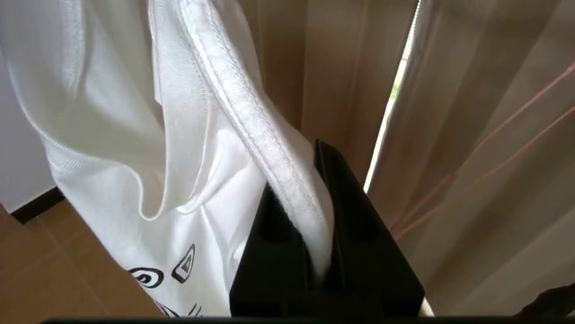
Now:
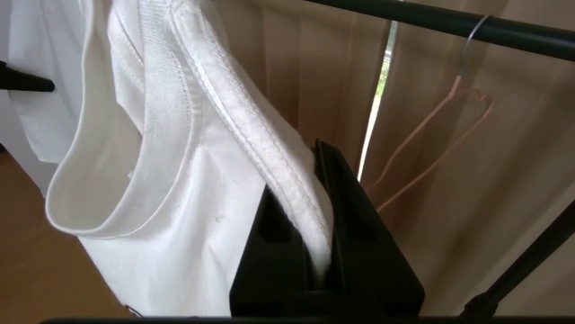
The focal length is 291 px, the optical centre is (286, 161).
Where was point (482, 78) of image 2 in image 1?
[533, 47]
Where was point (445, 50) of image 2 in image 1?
[485, 17]
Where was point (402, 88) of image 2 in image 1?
[430, 63]
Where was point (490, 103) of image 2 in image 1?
[540, 75]
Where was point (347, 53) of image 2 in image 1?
[361, 25]
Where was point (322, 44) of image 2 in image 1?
[331, 16]
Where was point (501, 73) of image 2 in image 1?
[559, 40]
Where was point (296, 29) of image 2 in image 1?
out of view
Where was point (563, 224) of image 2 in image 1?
out of view
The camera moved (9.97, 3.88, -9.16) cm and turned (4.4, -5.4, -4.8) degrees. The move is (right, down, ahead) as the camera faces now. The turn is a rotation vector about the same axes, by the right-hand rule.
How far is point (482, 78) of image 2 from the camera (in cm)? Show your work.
Match in image 1: (533, 47)
Lens distortion: small
Without the rotation = (533, 47) rotated by (-4.4, 5.4, 4.8) degrees = (586, 86)
Disparity in x = 586 - 482 = 104 px
Pixels from centre = 586 - 286 = 300 px
Depth = (focal length * move right - pixels from centre * move ahead) / disparity = (291 * 9.97 - 300 * (-9.16)) / 104 = (2901.27 - (-2748)) / 104 = 5649.27 / 104 = 54.3 cm
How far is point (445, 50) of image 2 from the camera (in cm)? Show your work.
Match in image 1: (485, 17)
Lens distortion: small
Without the rotation = (485, 17) rotated by (-4.4, 5.4, 4.8) degrees = (532, 53)
Disparity in x = 532 - 445 = 87 px
Pixels from centre = 532 - 286 = 246 px
Depth = (focal length * move right - pixels from centre * move ahead) / disparity = (291 * 9.97 - 246 * (-9.16)) / 87 = (2901.27 - (-2253.36)) / 87 = 5154.63 / 87 = 59.2 cm
